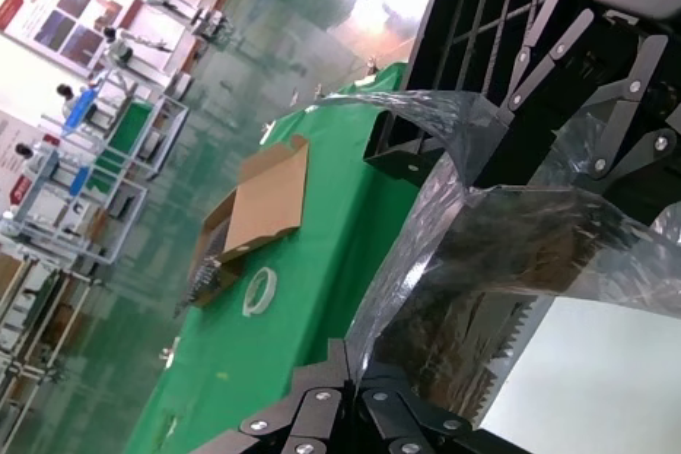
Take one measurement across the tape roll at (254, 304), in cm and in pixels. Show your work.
True size ≈ 9.4 cm
Edges: (248, 316), (271, 270)
Apparent size = √((271 − 248)² + (316 − 270)²) = 51 px
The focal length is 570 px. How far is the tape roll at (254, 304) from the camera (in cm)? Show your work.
Depth = focal length × true size ÷ apparent size = 570 × 9.4 ÷ 51 = 105.1 cm
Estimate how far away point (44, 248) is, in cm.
622.3
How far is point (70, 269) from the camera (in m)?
6.130
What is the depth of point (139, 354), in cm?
429.6
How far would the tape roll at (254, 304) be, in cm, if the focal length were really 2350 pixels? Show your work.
Depth = focal length × true size ÷ apparent size = 2350 × 9.4 ÷ 51 = 433.1 cm
